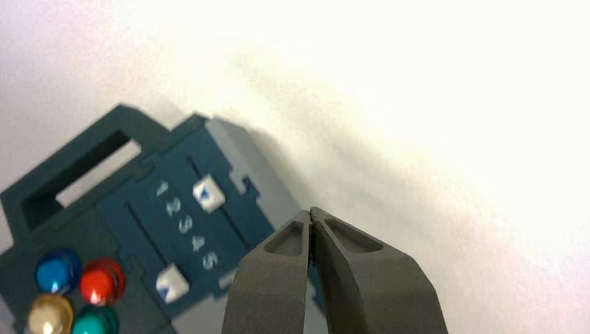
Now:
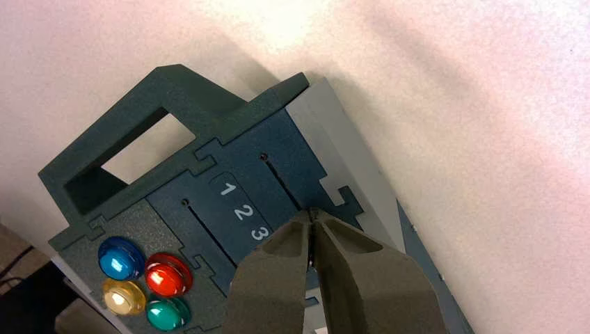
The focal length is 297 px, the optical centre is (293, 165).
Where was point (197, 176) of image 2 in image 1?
[139, 181]
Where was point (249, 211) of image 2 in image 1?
[177, 207]
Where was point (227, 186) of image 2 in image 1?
[162, 187]
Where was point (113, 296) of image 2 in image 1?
[40, 314]
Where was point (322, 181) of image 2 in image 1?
[230, 175]
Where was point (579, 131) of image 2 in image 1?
[420, 158]
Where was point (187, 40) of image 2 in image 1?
[145, 108]
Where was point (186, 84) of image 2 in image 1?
[138, 117]
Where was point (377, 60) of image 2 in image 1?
[281, 117]
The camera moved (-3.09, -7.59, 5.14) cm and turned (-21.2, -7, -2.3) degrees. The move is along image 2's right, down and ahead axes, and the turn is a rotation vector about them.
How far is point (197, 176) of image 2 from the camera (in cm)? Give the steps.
Same point in image 1: (139, 181)
Lens distortion: small
With the camera's turn undone = (139, 181) rotated by (21.2, 7, 2.3) degrees = (178, 64)
Disparity in y = 64 − 176 = -112 px
Pixels from centre = 64 − 165 = -101 px
Depth = (focal length × move down − pixels from centre × move ahead) ÷ disparity = (297 × (-7.59) − (-101) × 5.14) ÷ (-112) = (-2254.23 − (-519.14)) ÷ (-112) = -1735.09 ÷ (-112) = 15.5 cm
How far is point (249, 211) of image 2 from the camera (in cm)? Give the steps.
Same point in image 1: (177, 207)
Lens distortion: small
With the camera's turn undone = (177, 207) rotated by (21.2, 7, 2.3) degrees = (216, 92)
Disparity in y = 92 − 211 = -119 px
Pixels from centre = 92 − 165 = -73 px
Depth = (focal length × move down − pixels from centre × move ahead) ÷ disparity = (297 × (-7.59) − (-73) × 5.14) ÷ (-119) = (-2254.23 − (-375.22)) ÷ (-119) = -1879.01 ÷ (-119) = 15.8 cm
